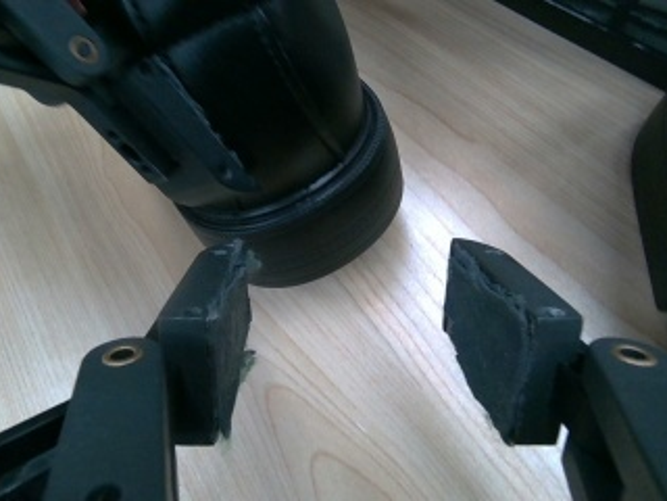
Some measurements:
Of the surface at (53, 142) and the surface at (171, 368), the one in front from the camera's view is the surface at (171, 368).
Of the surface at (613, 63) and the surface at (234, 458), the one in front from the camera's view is the surface at (234, 458).
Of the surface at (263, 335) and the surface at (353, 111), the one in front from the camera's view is the surface at (353, 111).
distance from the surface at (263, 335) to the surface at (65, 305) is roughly 101 mm
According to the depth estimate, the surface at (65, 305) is 205 mm from the camera.
